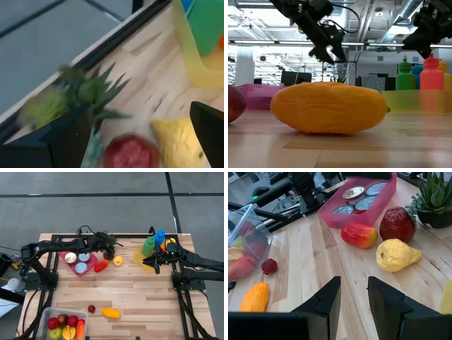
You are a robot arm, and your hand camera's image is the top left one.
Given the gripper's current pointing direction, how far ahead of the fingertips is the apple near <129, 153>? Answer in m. Around 0.050 m to go.
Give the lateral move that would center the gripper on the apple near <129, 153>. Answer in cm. Roughly 1.0 cm to the left.
